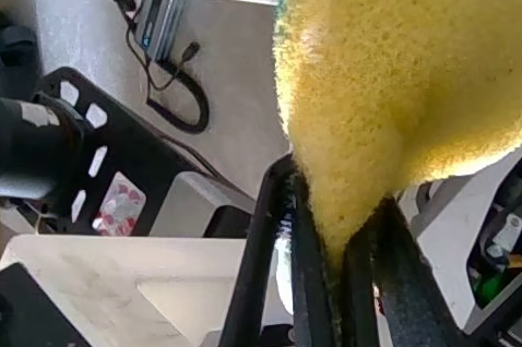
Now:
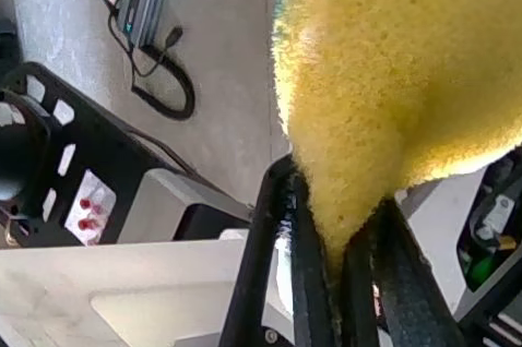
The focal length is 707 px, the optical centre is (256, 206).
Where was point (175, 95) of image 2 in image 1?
[189, 109]
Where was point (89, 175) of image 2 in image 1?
[119, 176]
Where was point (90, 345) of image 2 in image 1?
[137, 329]
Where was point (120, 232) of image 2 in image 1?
[150, 230]
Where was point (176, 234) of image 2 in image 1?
[205, 232]
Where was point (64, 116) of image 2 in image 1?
[97, 119]
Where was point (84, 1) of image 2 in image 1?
[103, 15]
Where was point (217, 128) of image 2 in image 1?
[230, 142]
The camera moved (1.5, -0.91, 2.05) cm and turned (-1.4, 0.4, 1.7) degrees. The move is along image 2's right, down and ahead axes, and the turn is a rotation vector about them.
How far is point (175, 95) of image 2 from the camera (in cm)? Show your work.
Match in image 1: (189, 109)
Lens distortion: small
Without the rotation = (189, 109) rotated by (1.4, -0.4, -1.7) degrees = (181, 93)
Parallax in x = 181 − 175 = 6 px, too small to triangulate
Depth ≈ 193.1 cm
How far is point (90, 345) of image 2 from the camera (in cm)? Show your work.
Match in image 1: (137, 329)
Lens distortion: small
Without the rotation = (137, 329) rotated by (1.4, -0.4, -1.7) degrees = (136, 315)
Parallax in x = 136 − 90 = 46 px
Pixels from centre = 136 − 256 = -120 px
Depth = (focal length × move right − pixels from centre × move ahead) / parallax = (707 × 1.5 − (-120) × 2.05) / 46 = (1060.5 − (-246)) / 46 = 1306.5 / 46 = 28.4 cm
